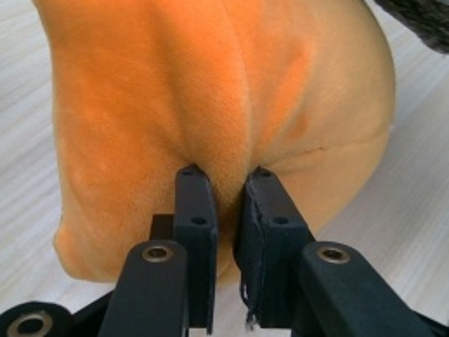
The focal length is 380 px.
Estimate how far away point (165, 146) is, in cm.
9.3
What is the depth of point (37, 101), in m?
0.231
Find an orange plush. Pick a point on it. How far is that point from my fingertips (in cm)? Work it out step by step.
Where the fingertips would meet: at (224, 198), depth ≈ 11.2 cm
Orange plush: at (222, 66), depth ≈ 8.1 cm
Forward = object depth − fingertip depth = 8.1 − 11.2 = -3.1 cm
Right of the fingertips ≈ -0.3 cm
Down from the fingertips ≈ -3.0 cm
Distance = √(forward² + right² + down²) = √((-3.1)² + (-0.3)² + (-3.0)²) = 4.3 cm
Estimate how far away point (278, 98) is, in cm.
9.0
